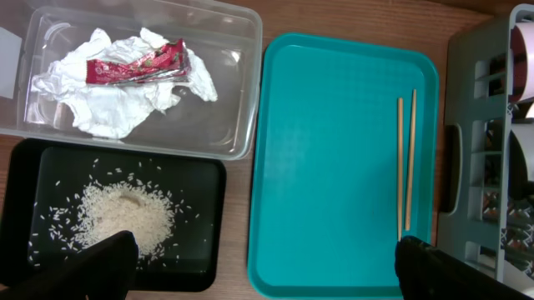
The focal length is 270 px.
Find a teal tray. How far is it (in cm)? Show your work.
Location: (335, 167)
Edges: (254, 163), (434, 175)
Size in pixels = √((434 - 254)² + (175 - 163)²) = 180 px
Real size ≈ 30.5 cm
Distance from the camera = focal length · real size / size in pixels = 270 · 30.5 / 180 = 45.8 cm
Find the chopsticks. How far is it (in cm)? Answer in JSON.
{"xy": [410, 158], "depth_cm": 46.2}
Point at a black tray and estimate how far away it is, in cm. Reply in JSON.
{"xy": [209, 249], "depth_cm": 40.8}
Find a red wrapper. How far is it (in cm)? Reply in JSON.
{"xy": [137, 67], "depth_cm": 35.8}
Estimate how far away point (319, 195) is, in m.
0.438
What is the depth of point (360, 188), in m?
0.450
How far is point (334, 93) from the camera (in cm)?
44.8
